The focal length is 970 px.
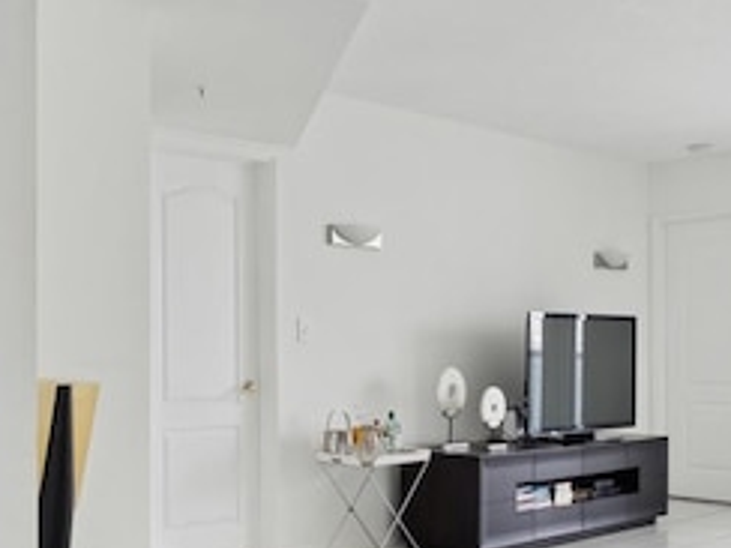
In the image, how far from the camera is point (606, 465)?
6491 millimetres

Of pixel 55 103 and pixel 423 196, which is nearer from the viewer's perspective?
pixel 55 103

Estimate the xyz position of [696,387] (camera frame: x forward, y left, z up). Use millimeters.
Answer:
(8123, -2426, -901)

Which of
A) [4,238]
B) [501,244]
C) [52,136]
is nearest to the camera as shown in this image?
[4,238]

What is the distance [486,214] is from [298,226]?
5.89ft

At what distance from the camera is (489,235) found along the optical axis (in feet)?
22.5

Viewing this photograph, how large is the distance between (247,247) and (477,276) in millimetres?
1941

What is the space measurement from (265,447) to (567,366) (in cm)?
225

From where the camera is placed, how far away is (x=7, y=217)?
1.52m

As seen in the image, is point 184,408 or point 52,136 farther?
point 184,408

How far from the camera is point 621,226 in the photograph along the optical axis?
8127 millimetres

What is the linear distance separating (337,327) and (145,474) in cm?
257

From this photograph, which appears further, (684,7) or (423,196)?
(423,196)

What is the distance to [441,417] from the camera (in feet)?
20.7

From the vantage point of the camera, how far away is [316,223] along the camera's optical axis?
557cm

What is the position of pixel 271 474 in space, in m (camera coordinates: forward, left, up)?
(5.19, 0.51, -1.08)

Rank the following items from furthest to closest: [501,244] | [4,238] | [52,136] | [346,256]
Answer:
1. [501,244]
2. [346,256]
3. [52,136]
4. [4,238]

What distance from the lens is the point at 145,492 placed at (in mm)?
3173

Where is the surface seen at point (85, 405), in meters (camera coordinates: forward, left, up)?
(2.06, 0.61, -0.29)

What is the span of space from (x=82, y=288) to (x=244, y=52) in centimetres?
121

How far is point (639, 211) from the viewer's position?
834 cm

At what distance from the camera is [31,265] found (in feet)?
5.06

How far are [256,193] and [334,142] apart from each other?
2.09 ft
